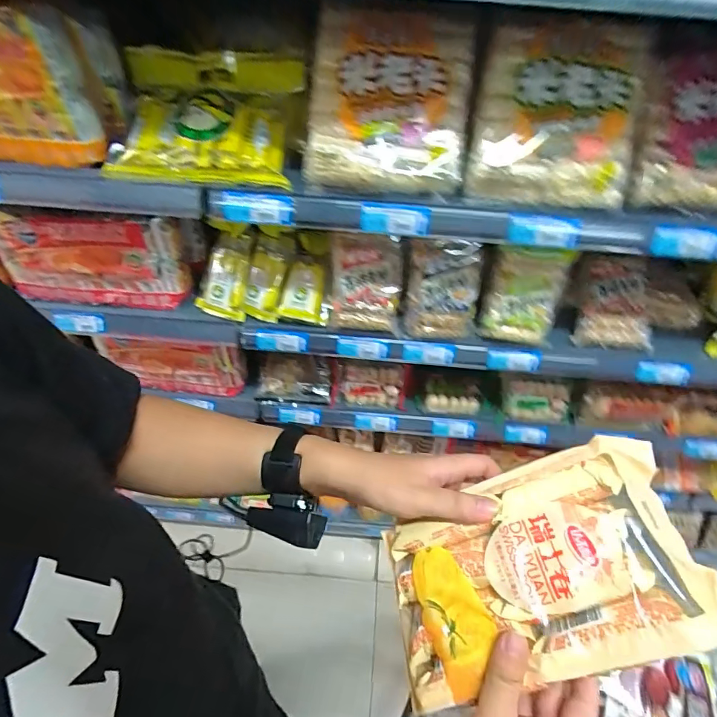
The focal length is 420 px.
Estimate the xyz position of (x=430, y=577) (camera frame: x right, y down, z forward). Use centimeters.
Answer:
(5.7, 17.1, 33.0)

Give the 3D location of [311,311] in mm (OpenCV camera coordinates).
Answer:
(-90, -93, 823)

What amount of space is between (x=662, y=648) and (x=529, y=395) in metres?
0.73

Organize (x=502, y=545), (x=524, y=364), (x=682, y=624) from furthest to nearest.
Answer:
(x=524, y=364) > (x=502, y=545) > (x=682, y=624)

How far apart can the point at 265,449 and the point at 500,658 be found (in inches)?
9.47

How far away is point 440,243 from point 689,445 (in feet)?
2.64

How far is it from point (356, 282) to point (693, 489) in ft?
3.64

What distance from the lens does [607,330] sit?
2.580 ft

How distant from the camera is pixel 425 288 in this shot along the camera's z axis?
29.43 inches

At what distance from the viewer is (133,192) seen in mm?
656

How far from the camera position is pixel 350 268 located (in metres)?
0.77

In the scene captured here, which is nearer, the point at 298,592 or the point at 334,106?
the point at 334,106

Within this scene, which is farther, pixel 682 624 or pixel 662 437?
pixel 662 437

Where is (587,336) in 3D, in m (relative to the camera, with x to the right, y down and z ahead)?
(0.444, -0.043, 0.798)

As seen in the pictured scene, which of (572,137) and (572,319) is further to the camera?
(572,319)

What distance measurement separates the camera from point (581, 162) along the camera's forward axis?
57.2 centimetres

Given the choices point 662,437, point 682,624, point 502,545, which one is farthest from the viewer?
point 662,437

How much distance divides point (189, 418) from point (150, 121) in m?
0.54

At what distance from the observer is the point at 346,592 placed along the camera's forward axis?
1.38m

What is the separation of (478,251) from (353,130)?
272 mm

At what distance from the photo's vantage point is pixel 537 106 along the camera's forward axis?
1.883 feet

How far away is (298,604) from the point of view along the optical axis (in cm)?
136.1

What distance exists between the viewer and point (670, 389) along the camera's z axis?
2.870 feet
